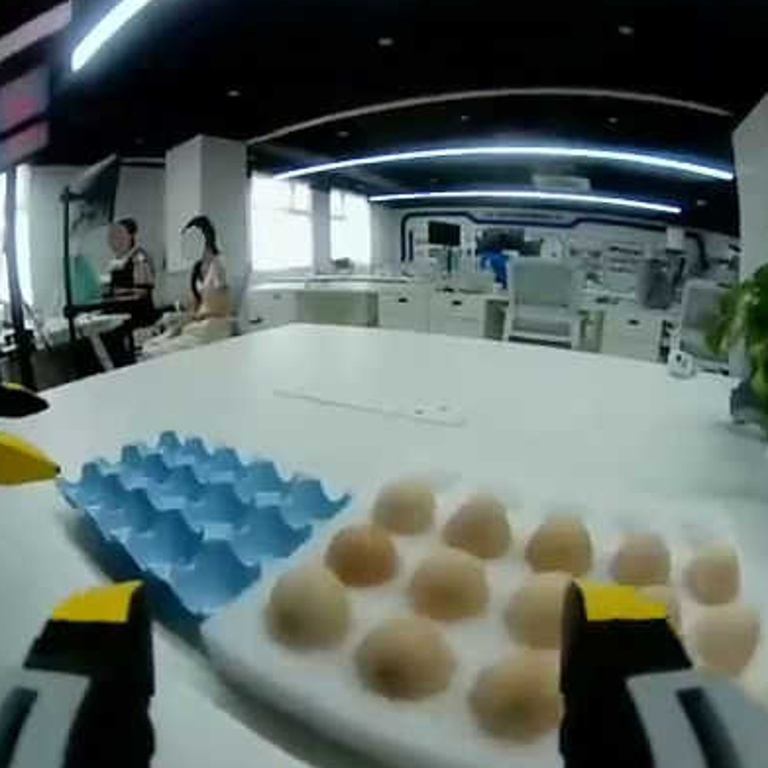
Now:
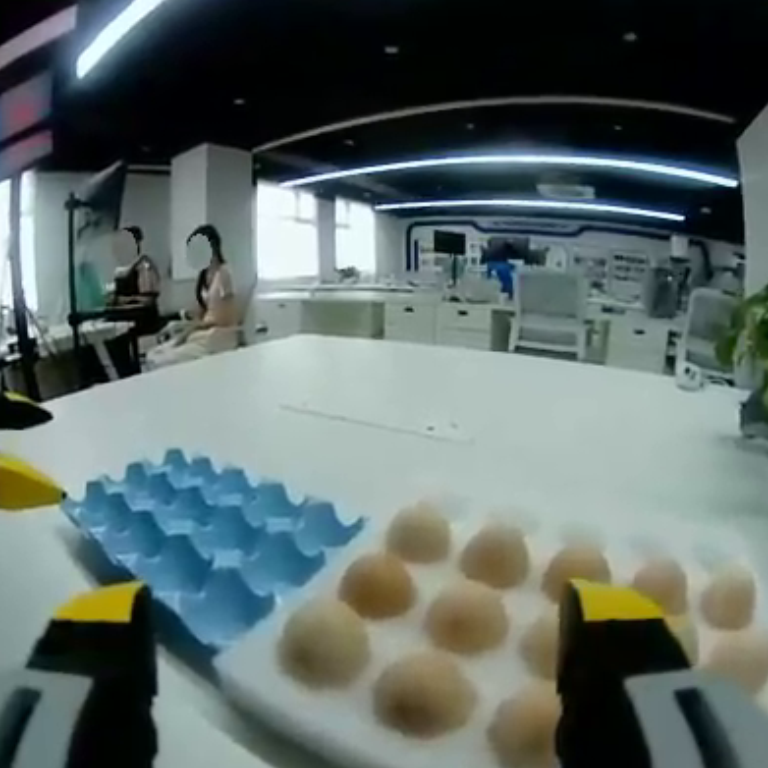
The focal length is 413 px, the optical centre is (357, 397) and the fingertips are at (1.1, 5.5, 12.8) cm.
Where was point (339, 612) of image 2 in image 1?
[323, 579]
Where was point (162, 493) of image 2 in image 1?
[156, 473]
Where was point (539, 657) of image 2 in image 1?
[522, 626]
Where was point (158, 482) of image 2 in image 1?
[152, 462]
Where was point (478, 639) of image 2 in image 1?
[460, 606]
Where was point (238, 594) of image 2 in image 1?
[227, 565]
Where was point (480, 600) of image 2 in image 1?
[462, 569]
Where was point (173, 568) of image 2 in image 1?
[165, 542]
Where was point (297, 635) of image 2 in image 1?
[282, 601]
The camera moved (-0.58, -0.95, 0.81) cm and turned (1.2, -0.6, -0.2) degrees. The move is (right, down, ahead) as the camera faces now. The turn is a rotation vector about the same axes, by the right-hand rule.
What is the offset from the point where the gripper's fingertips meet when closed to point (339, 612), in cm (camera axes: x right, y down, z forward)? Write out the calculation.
In image 1: (323, 579)
Lens distortion: too large to triangulate
Depth ≈ 16.6 cm
Right of the camera ≈ -0.8 cm
Down from the camera ≈ 9.5 cm
Offset = (right, down, depth) - fingertips = (-0.8, 9.5, 16.6) - (1.1, 5.5, 12.8) = (-1.9, 4.0, 3.8) cm
Between the fingers? no
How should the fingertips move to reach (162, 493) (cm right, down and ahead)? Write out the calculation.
In image 1: (156, 473)
Lens distortion: too large to triangulate
Depth ≈ 31.4 cm
Right of the camera ≈ -16.4 cm
Down from the camera ≈ 8.1 cm
Offset = (right, down, depth) - fingertips = (-16.4, 8.1, 31.4) - (1.1, 5.5, 12.8) = (-17.5, 2.6, 18.6) cm
Between the fingers? no
